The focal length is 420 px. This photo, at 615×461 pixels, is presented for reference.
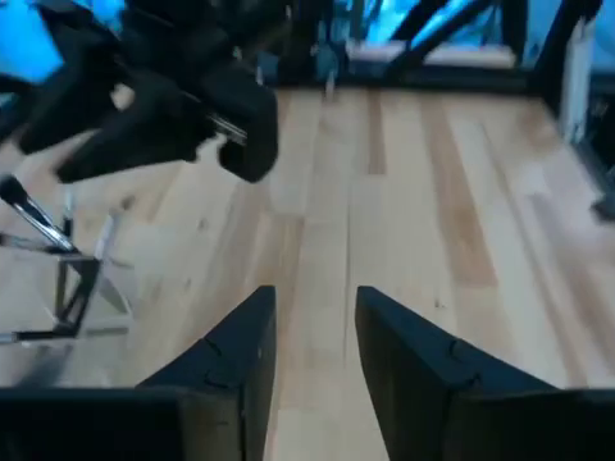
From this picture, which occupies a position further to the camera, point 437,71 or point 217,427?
point 437,71

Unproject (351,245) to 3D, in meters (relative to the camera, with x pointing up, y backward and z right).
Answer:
(-0.015, -0.413, 0.043)

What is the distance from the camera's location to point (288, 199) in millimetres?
459

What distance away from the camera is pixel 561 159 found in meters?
0.53

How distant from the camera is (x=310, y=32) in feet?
2.02

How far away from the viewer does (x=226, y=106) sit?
224mm

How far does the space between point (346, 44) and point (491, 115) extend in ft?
0.83

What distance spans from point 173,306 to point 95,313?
67mm

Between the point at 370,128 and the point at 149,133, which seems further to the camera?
the point at 370,128

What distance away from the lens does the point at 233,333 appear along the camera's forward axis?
75 millimetres

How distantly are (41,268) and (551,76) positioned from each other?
68.7 centimetres

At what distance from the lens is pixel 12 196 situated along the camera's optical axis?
0.937 feet

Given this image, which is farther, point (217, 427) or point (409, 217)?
point (409, 217)

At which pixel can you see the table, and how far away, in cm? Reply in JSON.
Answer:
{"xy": [458, 192], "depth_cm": 47.6}

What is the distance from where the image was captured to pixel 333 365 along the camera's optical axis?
32.1cm

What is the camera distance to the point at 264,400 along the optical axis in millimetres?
84

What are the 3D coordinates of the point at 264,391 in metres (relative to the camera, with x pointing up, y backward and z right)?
(-0.032, -0.083, -0.009)
